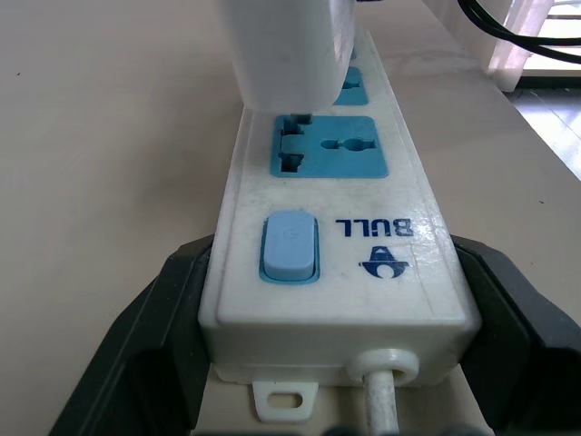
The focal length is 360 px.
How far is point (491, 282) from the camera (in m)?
0.072
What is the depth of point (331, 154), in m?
0.107
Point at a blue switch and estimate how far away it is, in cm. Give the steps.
Pixel: (289, 250)
Endpoints: (263, 244), (316, 248)
Apparent size = √((316 − 263)² + (248 − 244)²) = 53 px
Real size ≈ 1.1 cm
Depth = focal length × real size / apparent size = 360 × 1.1 / 53 = 7.5 cm
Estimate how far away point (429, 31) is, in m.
0.275
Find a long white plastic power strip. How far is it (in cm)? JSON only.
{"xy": [341, 327], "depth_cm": 7.1}
